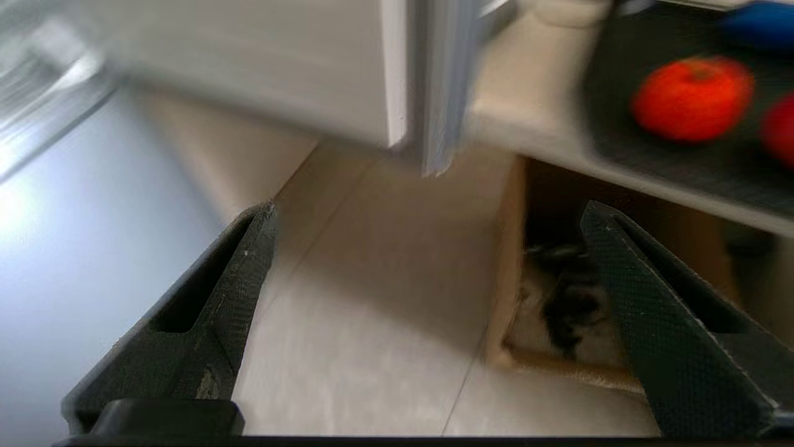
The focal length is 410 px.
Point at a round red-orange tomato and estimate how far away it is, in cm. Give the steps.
Location: (693, 97)
Edges: (691, 58), (694, 142)
Span in pixels = sqrt((694 - 691)^2 + (142 - 58)^2) = 84 px
True span: about 7.5 cm
Distance from the camera = focal length * true span / span in pixels = 410 * 7.5 / 84 = 36.6 cm
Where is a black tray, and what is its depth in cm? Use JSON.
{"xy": [726, 168], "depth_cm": 36.5}
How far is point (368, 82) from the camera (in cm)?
37.3
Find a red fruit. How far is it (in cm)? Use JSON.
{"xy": [776, 125], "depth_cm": 36.0}
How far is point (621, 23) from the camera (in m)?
0.48
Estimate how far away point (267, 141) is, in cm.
113.8
